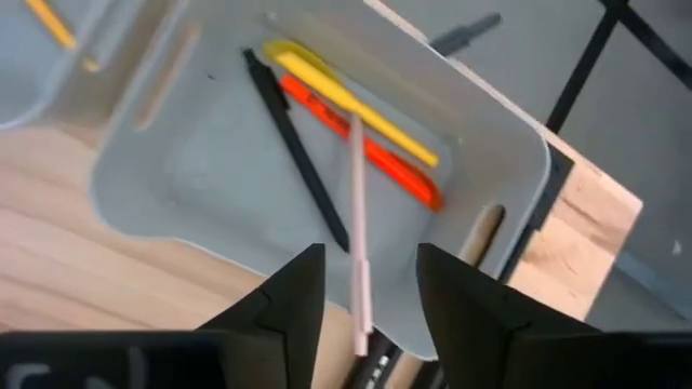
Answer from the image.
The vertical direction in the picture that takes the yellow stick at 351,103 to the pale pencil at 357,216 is down.
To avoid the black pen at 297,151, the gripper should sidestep right.
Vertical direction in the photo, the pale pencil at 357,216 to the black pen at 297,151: up.
